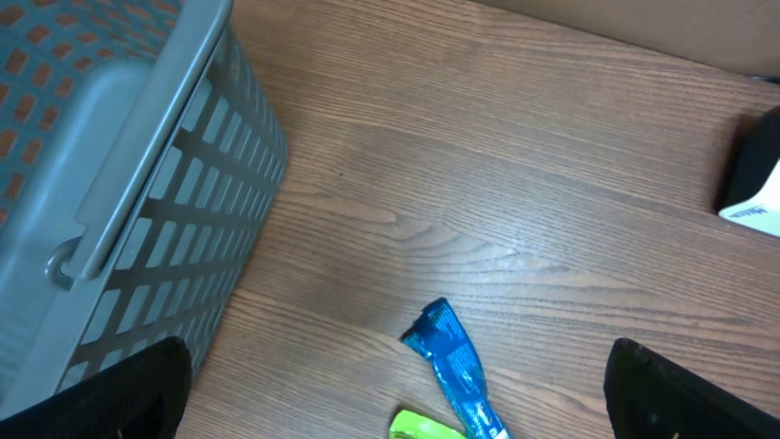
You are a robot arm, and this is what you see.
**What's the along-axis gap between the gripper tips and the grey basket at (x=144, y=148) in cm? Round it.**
8 cm

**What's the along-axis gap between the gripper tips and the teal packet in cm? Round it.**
22 cm

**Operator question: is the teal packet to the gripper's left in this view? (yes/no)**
no

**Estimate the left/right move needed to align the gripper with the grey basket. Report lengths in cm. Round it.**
9 cm left

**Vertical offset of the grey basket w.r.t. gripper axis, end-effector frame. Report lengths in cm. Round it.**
3 cm up

